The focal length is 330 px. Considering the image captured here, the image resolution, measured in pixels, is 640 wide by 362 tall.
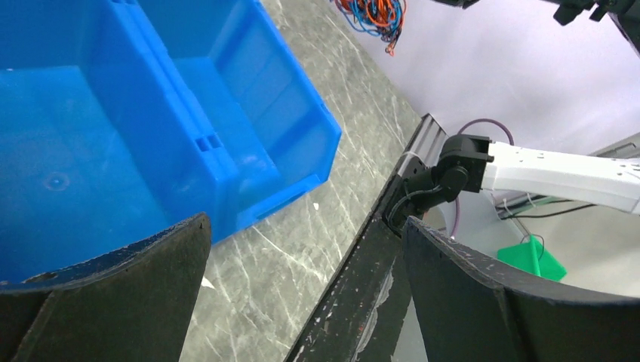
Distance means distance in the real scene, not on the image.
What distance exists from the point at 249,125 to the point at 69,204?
21.5cm

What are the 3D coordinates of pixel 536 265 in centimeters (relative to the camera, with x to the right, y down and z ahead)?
(40.9, 15.5, 60.5)

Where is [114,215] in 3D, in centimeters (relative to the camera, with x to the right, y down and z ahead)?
(-18.2, 2.9, 28.7)

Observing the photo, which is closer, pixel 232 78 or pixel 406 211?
pixel 232 78

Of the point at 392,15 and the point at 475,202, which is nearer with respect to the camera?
the point at 392,15

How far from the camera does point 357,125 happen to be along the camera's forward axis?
57.8 centimetres

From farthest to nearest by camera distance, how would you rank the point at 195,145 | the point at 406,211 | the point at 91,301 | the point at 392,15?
the point at 406,211 > the point at 392,15 > the point at 195,145 > the point at 91,301

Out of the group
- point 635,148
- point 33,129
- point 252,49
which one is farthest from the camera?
point 635,148

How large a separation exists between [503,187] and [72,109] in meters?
0.520

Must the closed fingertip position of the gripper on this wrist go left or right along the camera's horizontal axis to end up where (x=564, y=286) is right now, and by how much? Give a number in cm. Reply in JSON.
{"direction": "right", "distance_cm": 6.3}

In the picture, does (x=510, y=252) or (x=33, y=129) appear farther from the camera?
(x=510, y=252)

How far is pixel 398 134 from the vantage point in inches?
25.81

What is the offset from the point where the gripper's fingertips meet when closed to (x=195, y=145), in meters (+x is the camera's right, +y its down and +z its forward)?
(-0.084, -0.045, 0.089)

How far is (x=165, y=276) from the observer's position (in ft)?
0.343

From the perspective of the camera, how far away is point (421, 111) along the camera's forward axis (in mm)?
784

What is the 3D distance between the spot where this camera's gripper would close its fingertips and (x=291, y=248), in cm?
24.8

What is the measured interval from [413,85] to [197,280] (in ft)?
2.398

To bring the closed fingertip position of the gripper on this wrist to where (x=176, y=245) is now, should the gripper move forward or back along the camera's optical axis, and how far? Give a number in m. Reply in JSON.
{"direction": "back", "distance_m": 0.037}

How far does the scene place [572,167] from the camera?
420 millimetres

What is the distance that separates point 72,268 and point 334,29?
0.691 metres

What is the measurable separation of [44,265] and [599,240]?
1.227m

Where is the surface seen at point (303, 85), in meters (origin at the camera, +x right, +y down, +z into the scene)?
(-0.017, -0.106, 0.353)

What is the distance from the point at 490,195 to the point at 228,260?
2.301 feet

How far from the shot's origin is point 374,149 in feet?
1.902

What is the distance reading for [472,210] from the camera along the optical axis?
0.712 metres

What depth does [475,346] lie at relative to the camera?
0.258 ft

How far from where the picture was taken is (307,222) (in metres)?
0.418
